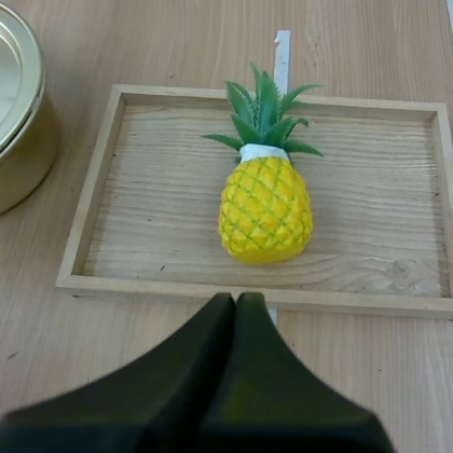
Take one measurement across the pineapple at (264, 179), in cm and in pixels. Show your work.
True size ≈ 12.8 cm
Endpoints: (257, 70), (270, 263)
Apparent size = √((270 − 257)² + (263 − 70)²) = 193 px
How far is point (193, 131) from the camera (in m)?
0.33
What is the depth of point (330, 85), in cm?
36.0
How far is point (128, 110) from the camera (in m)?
0.34
